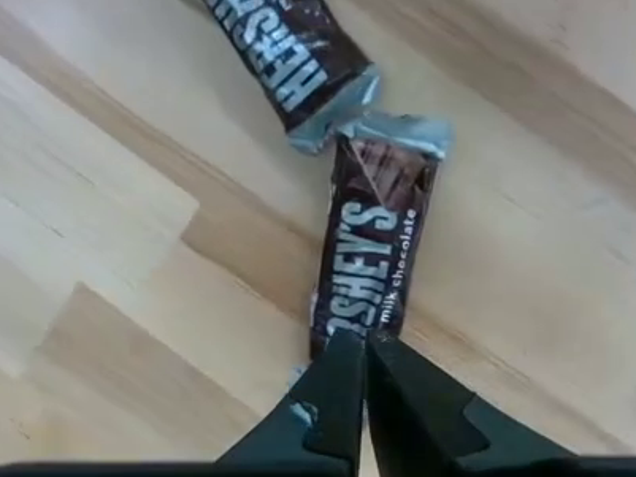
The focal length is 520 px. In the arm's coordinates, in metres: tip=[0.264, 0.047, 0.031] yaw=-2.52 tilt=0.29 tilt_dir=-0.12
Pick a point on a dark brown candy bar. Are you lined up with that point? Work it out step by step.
Dark brown candy bar: pixel (367, 249)
Spot straight below the gripper: (388, 322)
Gap right in the image ≈ -0.006 m
Gap up in the image ≈ 0.019 m
Image right, in the arm's axes = (cos(yaw), sin(yaw)) = (cos(-2.52), sin(-2.52)) = (-0.813, -0.582)
Image up, in the arm's axes = (-sin(yaw), cos(yaw)) = (0.582, -0.813)
Move = gap right * image right + gap up * image up = -0.006 * (-0.813, -0.582) + 0.019 * (0.582, -0.813) = (0.016, -0.012) m
Target = tip + move = (0.264, 0.047) + (0.016, -0.012) = (0.280, 0.035) m
Distance to move = sqrt(0.016^2 + (-0.012)^2) = 0.02000 m
Lined up (within 0.02 m)? 0.02000 >= 0.02, so no
